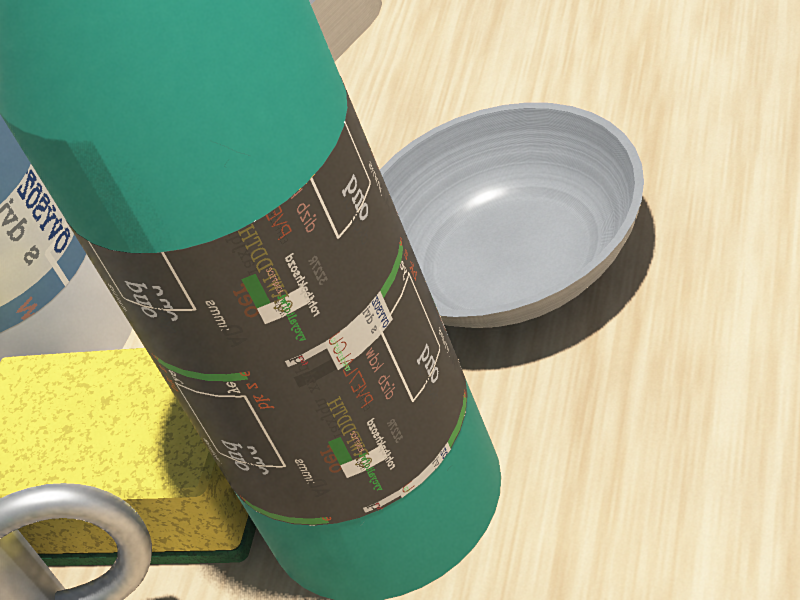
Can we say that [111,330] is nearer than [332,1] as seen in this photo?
Yes

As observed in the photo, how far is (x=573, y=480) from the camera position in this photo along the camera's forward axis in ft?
1.546

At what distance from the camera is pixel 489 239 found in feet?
1.798

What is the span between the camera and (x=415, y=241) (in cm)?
55.1

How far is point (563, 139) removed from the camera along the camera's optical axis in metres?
0.549

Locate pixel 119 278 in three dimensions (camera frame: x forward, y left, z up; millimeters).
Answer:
(377, 67, 5)

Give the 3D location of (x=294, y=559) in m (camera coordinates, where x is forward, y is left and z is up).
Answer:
(0.458, 0.031, -0.076)

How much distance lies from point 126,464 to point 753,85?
26.3cm

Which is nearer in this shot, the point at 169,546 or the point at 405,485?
the point at 405,485

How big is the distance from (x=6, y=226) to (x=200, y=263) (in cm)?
17.4

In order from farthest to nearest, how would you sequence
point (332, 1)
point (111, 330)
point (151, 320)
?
point (332, 1), point (111, 330), point (151, 320)

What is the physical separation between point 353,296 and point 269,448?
5.2cm

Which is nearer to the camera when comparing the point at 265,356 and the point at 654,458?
the point at 265,356

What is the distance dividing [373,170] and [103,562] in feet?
0.599

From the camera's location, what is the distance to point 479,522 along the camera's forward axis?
18.25 inches

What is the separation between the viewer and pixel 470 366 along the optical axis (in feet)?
1.690

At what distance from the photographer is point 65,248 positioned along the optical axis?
0.539 metres

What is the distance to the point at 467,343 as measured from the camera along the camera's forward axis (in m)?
0.523

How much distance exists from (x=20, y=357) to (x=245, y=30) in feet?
0.738

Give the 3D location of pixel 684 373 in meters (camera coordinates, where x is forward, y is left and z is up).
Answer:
(0.486, -0.088, -0.023)

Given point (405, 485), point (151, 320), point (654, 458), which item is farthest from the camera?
point (654, 458)

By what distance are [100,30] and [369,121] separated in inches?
11.76

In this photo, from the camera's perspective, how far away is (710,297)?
505 millimetres
